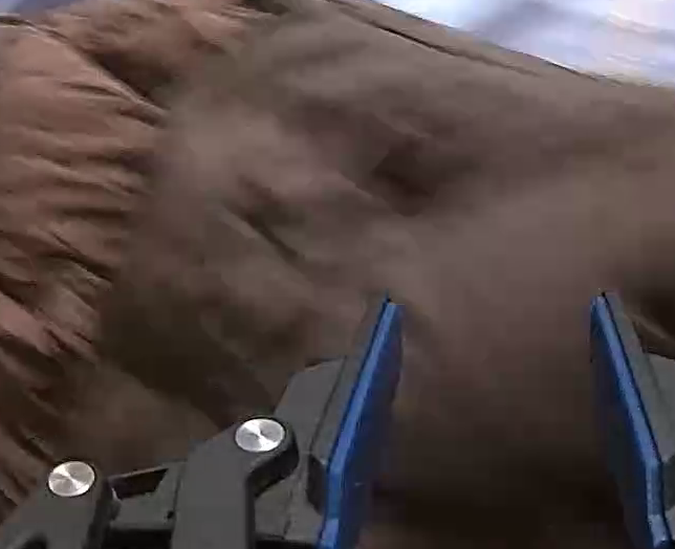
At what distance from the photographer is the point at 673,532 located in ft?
0.207

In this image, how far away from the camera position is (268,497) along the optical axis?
7.9cm

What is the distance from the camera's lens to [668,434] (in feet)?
0.251

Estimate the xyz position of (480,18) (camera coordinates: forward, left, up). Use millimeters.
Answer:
(281, -65, 121)

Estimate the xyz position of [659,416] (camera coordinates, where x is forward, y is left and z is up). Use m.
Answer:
(0.080, -0.043, -0.021)

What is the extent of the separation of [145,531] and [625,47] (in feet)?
0.904

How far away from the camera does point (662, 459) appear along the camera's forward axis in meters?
0.073

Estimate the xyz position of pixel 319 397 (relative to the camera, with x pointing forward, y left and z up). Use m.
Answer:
(0.096, 0.003, -0.018)

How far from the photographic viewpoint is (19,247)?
9.60 inches

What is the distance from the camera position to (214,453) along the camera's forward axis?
0.082m

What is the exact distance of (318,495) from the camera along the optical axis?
0.258 feet

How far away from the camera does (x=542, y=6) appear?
0.274 meters

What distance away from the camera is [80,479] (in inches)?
3.09
